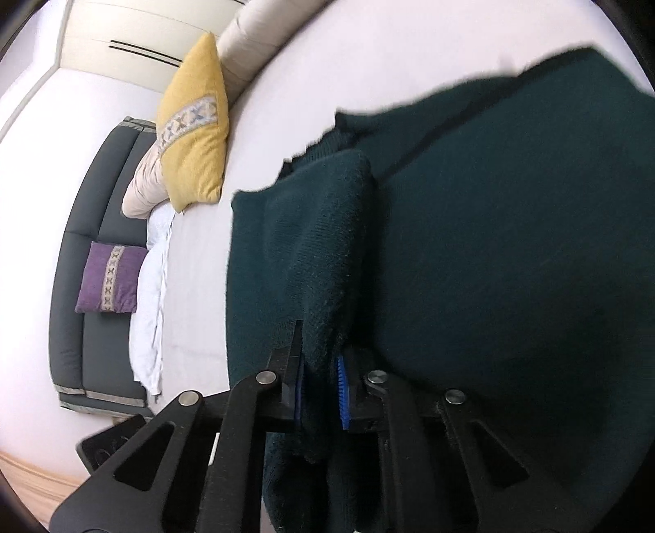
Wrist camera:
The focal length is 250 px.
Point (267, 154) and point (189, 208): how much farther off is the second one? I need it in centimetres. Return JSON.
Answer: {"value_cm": 37}
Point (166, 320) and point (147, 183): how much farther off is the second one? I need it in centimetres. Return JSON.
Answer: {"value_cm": 19}
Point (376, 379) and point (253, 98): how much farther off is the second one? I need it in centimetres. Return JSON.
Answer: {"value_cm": 39}
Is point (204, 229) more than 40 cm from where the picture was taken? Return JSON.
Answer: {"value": true}
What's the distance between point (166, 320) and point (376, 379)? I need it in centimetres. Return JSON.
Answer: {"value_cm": 83}
